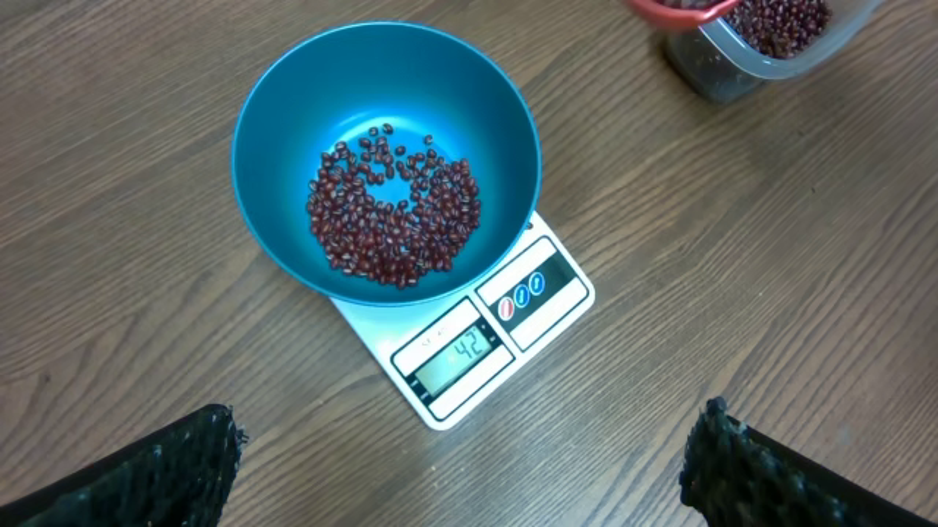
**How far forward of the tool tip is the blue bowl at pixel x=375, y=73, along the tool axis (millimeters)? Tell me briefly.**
Looks like 257 mm.

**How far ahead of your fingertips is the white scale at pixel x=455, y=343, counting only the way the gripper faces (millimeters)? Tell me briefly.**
195 mm in the pointing direction.

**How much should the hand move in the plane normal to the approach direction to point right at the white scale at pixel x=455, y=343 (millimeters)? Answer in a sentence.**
Shift 11 mm to the left and 117 mm down.

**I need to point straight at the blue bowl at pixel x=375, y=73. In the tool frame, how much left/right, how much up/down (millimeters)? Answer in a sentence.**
Aligning the claw with the blue bowl at pixel x=375, y=73 in the gripper's frame takes 61 mm to the left and 48 mm up.

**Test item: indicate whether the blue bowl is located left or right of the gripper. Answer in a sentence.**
It's left for the blue bowl.

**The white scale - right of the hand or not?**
No.

